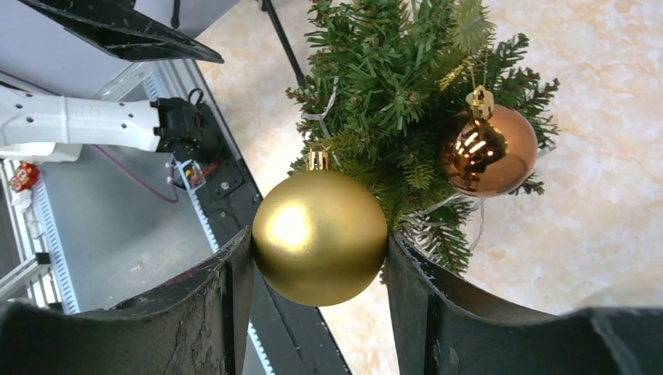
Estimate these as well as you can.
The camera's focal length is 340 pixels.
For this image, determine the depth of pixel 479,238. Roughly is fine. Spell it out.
nineteen inches
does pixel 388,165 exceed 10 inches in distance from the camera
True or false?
false
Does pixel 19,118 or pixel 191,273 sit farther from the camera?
pixel 19,118
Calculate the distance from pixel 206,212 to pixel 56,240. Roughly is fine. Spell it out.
sixteen inches
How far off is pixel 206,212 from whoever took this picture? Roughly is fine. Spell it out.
twenty-five inches
